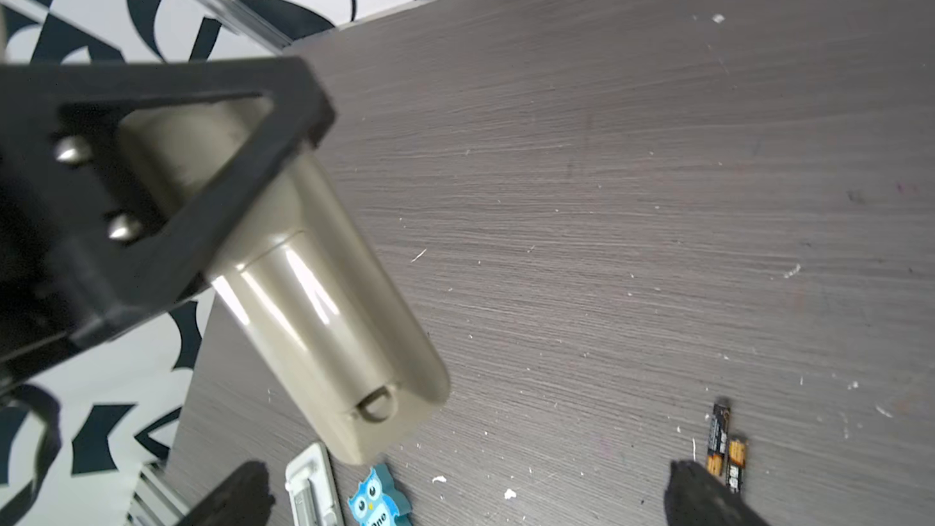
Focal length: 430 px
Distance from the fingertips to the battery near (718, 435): 27.1 cm.
